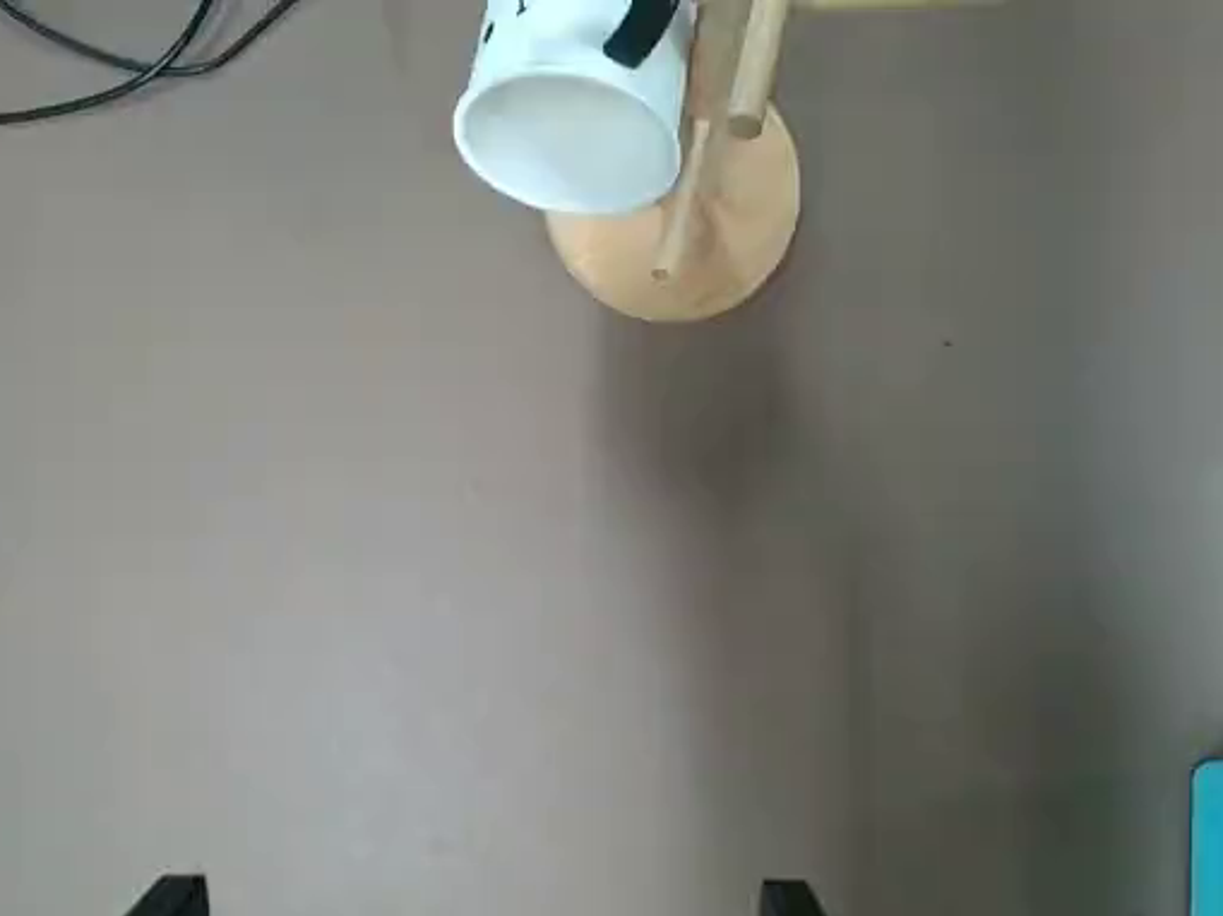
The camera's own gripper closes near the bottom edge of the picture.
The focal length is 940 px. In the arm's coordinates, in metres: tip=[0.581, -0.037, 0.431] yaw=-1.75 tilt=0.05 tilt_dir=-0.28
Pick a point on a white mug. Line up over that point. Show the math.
White mug: at (575, 94)
Going straight down, the gripper lands at: (535, 615)
Gap right in the picture: about 0.021 m
Gap up in the picture: about 0.220 m
Picture right, in the arm's axes = (cos(yaw), sin(yaw)) = (cos(-1.75), sin(-1.75)) = (-0.178, -0.984)
Picture up, in the arm's axes = (-sin(yaw), cos(yaw)) = (0.984, -0.178)
Move = gap right * picture right + gap up * picture up = 0.021 * (-0.178, -0.984) + 0.220 * (0.984, -0.178) = (0.213, -0.060) m
Goal = tip + move = (0.581, -0.037) + (0.213, -0.060) = (0.794, -0.097) m
Distance to move = sqrt(0.213^2 + (-0.060)^2) = 0.221 m
Lined up before the move (within 0.02 m)? 0.221 >= 0.02, so no
